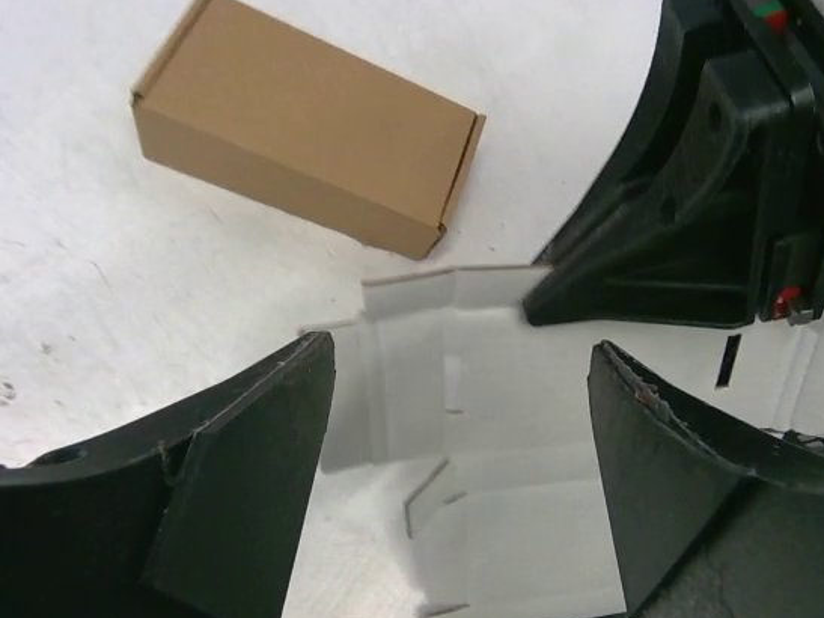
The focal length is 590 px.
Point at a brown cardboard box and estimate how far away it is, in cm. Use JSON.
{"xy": [252, 106], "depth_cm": 32.8}
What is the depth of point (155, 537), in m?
0.070
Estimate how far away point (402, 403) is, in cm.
24.6
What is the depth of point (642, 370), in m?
0.120
